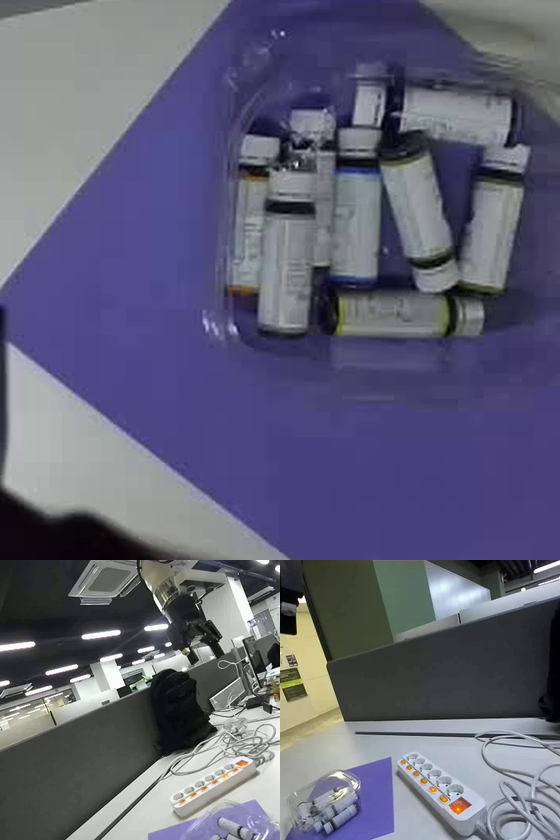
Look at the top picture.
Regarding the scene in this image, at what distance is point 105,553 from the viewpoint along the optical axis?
94 mm

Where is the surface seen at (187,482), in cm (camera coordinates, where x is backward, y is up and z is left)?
(-59.3, -10.2, 4.8)

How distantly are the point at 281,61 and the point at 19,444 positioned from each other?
0.747 ft

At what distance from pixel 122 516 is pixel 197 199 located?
16.3 centimetres

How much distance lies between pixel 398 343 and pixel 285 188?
11.0 centimetres

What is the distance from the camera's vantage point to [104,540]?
97 millimetres

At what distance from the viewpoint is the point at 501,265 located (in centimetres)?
59.1

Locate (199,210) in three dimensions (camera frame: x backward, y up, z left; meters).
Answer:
(-0.576, 0.035, 0.040)

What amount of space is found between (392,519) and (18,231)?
243 millimetres

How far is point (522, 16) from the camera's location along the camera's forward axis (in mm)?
607

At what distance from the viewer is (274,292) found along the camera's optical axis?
0.548 metres

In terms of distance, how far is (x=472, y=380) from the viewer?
61.4 centimetres

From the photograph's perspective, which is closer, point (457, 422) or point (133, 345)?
point (133, 345)

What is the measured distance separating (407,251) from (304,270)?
0.058 m

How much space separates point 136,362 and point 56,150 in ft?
0.368

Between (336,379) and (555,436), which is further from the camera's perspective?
(555,436)

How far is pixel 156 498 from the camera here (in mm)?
590

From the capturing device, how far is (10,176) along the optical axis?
1.801ft

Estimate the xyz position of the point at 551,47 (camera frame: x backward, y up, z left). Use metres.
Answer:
(-0.613, 0.118, -0.135)

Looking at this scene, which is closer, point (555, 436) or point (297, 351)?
point (297, 351)

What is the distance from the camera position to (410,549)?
0.630m
